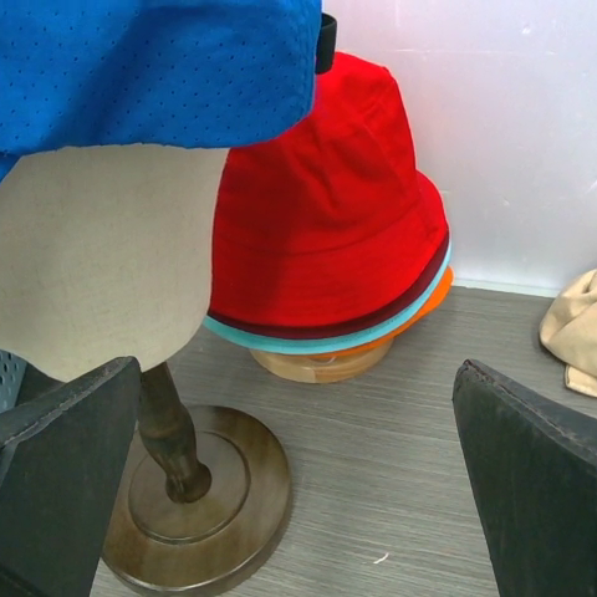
- If a push sent the cream head form at 69,261 sliding toward the orange bucket hat at 423,305, which direction would it head from the camera's viewpoint, left or right?
- Right
- If the arm carries something sideways from the orange bucket hat at 423,305 to the red bucket hat at 323,212, which direction does it move across the picture, right or left?
- Left
- Is the cream head form at 69,261's center x pixel coordinate greater than the teal bucket hat at 317,342's?
- No
